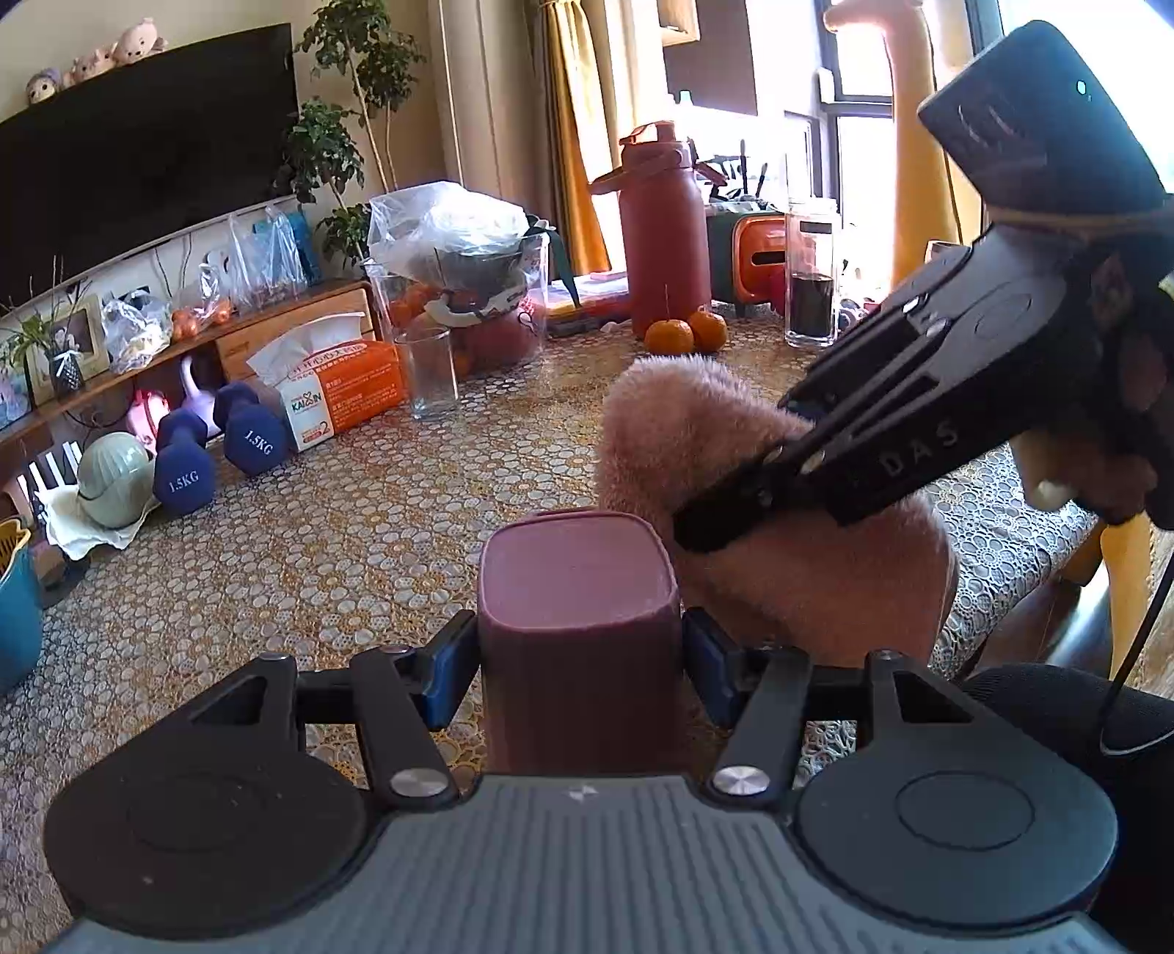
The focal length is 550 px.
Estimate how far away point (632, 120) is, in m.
1.55
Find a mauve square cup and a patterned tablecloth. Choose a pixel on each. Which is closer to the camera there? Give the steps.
Mauve square cup: at (578, 602), depth ≈ 12.3 cm
Patterned tablecloth: at (331, 536), depth ≈ 35.8 cm
Depths: 12.3 < 35.8
Closer: mauve square cup
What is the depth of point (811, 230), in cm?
52.0
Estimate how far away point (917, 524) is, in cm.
14.5
